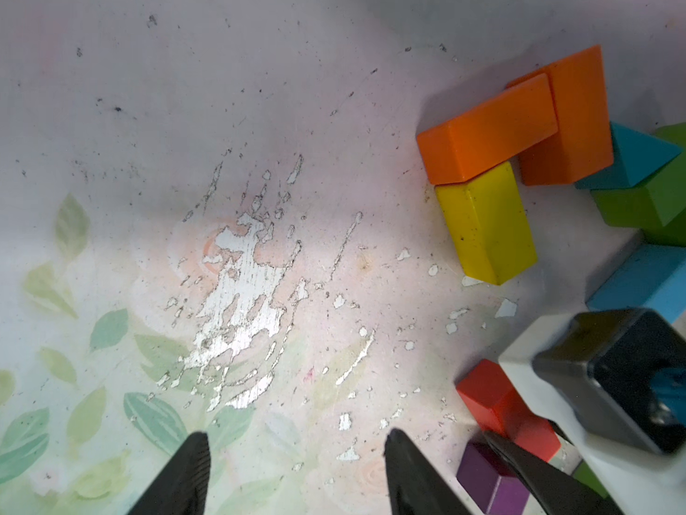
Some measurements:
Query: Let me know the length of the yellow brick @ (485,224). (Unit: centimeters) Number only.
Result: 5.8
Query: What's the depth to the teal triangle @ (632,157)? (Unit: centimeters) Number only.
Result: 17.4
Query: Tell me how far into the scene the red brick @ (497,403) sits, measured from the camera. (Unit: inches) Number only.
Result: 7.5
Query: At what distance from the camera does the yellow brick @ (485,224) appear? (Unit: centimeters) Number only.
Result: 16.7
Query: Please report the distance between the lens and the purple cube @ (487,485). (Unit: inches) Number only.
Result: 8.0
